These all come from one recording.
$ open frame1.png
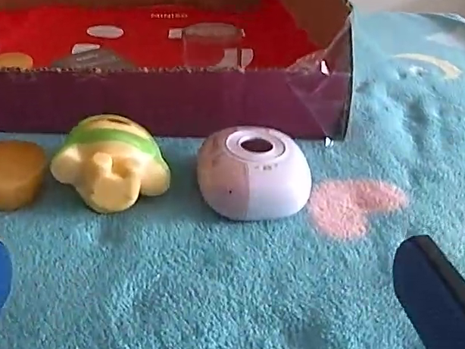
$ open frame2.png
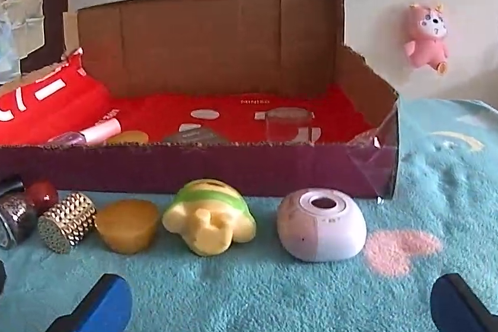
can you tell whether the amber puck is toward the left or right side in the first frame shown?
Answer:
left
